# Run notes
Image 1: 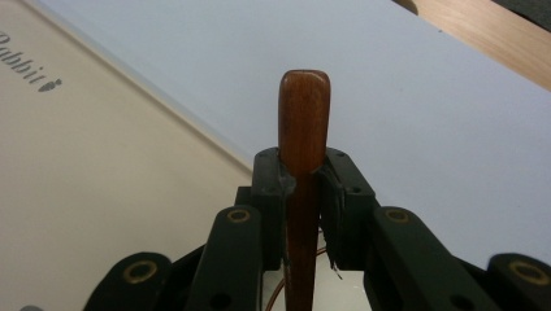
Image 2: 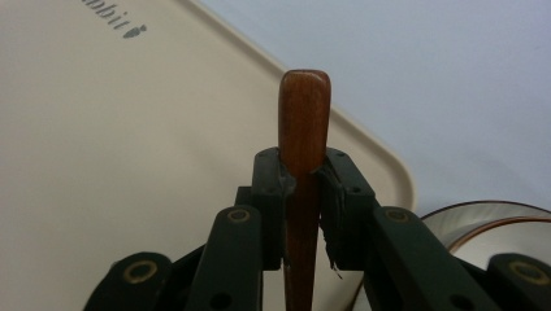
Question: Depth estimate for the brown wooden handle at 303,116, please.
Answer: 89 millimeters

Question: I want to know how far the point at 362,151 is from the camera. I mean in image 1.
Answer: 250 millimeters

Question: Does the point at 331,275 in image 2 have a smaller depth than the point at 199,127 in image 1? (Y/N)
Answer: Y

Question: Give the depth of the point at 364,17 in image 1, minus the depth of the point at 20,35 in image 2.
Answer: 55 millimeters

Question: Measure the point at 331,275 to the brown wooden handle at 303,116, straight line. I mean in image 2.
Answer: 135 millimeters

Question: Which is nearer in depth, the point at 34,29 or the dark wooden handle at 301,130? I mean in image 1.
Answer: The dark wooden handle at 301,130

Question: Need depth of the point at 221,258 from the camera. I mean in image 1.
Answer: 57 millimeters

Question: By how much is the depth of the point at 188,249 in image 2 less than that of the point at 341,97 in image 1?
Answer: 72 millimeters

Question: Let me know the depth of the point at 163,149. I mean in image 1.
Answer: 238 millimeters

